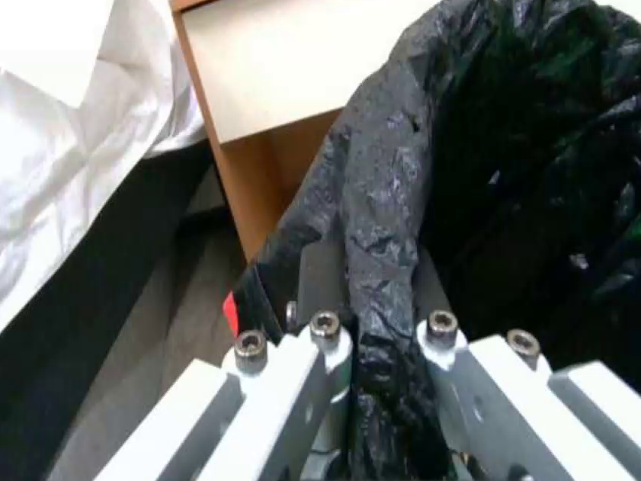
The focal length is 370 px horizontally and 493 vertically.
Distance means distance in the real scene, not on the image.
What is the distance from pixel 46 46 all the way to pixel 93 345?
24.2cm

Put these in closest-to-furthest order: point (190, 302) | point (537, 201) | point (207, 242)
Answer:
point (537, 201) → point (190, 302) → point (207, 242)

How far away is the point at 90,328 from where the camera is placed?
395mm

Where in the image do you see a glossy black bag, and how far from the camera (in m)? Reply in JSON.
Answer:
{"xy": [540, 147], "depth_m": 0.179}

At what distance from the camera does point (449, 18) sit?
0.452ft

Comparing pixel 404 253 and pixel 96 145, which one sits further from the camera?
pixel 96 145

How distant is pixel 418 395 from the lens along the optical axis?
92mm

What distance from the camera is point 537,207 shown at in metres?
0.191

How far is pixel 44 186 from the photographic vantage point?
298 mm

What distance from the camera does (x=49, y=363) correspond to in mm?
339

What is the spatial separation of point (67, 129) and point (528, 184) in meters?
0.349

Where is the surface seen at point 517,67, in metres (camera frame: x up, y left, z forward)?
(0.055, -0.083, 0.154)

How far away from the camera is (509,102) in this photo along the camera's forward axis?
16.3 cm

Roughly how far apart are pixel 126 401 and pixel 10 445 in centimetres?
19.8

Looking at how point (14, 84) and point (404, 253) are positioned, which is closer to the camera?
point (404, 253)

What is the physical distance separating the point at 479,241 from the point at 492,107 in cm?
5.9

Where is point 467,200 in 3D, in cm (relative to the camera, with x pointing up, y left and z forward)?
(1.5, -7.4, 18.6)

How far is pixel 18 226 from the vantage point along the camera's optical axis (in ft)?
0.921
